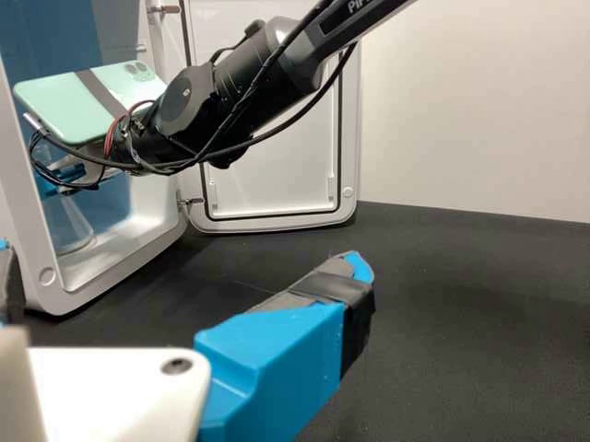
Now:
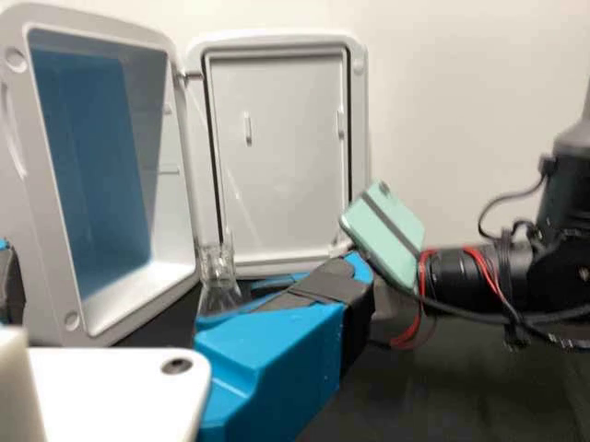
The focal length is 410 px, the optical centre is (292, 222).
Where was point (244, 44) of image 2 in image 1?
out of view
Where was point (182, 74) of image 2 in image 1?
[157, 7]
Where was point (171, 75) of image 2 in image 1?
[144, 7]
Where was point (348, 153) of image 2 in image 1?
[338, 101]
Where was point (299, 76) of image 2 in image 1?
[287, 13]
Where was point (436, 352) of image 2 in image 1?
[423, 307]
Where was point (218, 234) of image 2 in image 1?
[202, 188]
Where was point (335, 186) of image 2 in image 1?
[323, 137]
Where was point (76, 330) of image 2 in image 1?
[52, 284]
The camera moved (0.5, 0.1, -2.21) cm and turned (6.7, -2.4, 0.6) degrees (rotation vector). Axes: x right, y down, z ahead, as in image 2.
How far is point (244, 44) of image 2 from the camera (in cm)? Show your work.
Match in image 1: out of view, so can't triangulate
Estimated depth ~ 56.5 cm
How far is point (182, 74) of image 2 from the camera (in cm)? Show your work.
Match in image 1: (157, 7)
Lens distortion: small
With the camera's turn undone = (157, 7) rotated by (-6.7, 2.4, -0.6) degrees = (180, 68)
Shift in y = 68 - 74 = -6 px, too small to triangulate
Estimated depth ~ 58.2 cm
